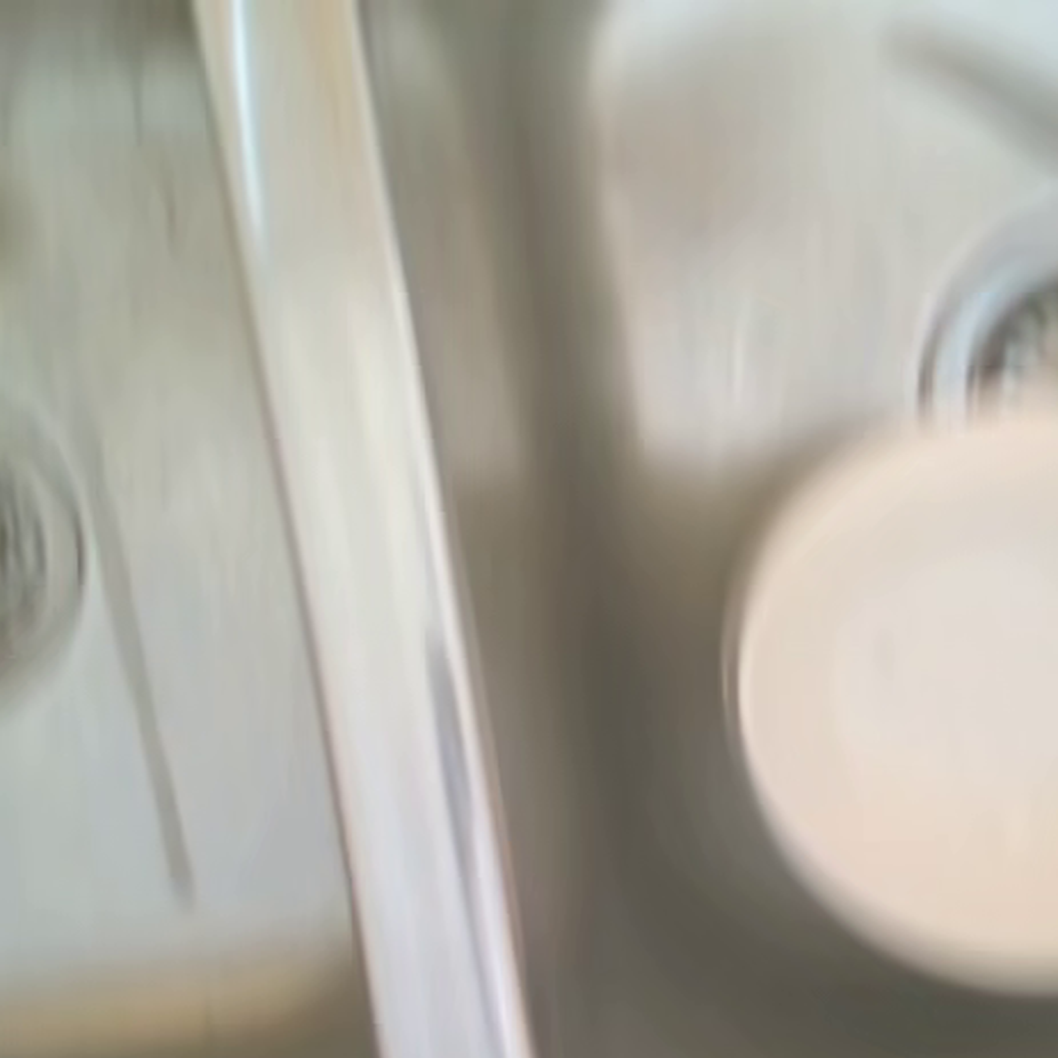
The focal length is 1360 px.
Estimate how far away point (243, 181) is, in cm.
23.4
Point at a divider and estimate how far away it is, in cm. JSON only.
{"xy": [359, 572], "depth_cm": 24.4}
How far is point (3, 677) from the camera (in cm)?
47.2
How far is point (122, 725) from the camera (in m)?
0.469
